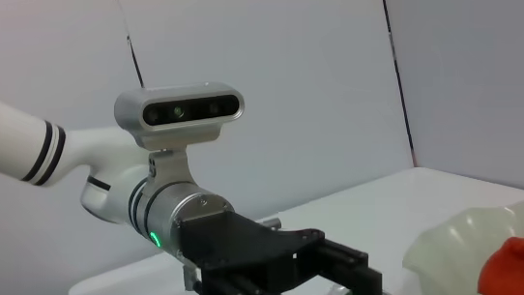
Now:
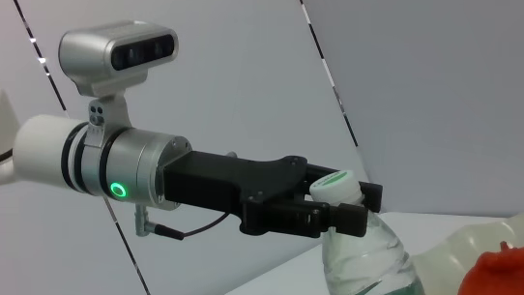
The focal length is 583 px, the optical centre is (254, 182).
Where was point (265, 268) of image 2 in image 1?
[293, 203]
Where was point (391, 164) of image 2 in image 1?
[434, 122]
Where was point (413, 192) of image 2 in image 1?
[451, 153]
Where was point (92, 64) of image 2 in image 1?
moved
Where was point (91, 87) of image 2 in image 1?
moved
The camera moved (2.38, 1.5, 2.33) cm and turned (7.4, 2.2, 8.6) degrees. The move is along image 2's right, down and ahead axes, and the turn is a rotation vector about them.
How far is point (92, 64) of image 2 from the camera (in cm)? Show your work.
In image 1: it moved, so can't triangulate
Depth by eye ~ 39.4 cm
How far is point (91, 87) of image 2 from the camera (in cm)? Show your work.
In image 1: it moved, so can't triangulate
Depth by eye ~ 40.9 cm
